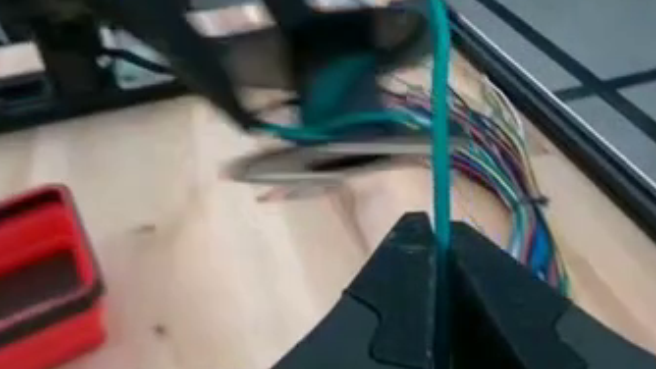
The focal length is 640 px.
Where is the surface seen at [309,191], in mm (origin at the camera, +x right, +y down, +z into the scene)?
(-13, 4, 488)

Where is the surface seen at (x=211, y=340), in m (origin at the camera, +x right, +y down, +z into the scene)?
(-0.068, 0.091, 0.389)

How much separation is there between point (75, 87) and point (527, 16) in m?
2.115

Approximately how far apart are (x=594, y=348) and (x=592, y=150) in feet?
1.466

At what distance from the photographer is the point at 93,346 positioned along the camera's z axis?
39.0 centimetres

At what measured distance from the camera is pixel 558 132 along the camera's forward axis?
0.500 meters

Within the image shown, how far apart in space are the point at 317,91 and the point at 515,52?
2134 millimetres

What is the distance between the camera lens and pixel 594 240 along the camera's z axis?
0.424 meters

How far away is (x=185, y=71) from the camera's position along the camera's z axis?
17.5 centimetres

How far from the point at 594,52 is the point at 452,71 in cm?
174.5

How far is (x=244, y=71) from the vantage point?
175mm

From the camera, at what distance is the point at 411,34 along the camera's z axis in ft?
0.529

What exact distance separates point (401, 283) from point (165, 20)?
0.117 meters

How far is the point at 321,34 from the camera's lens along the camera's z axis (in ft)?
0.557

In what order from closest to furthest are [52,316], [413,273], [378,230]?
1. [413,273]
2. [52,316]
3. [378,230]

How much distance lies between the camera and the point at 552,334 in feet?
0.216

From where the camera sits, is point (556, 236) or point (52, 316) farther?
point (556, 236)

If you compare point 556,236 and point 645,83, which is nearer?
point 556,236

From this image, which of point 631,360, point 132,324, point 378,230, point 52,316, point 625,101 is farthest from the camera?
point 625,101

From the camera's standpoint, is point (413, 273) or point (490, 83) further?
point (490, 83)

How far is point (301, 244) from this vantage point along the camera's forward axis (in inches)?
17.47

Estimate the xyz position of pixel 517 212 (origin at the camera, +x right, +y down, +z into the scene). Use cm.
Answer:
(13.0, 1.9, 42.7)

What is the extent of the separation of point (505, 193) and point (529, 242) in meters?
0.058
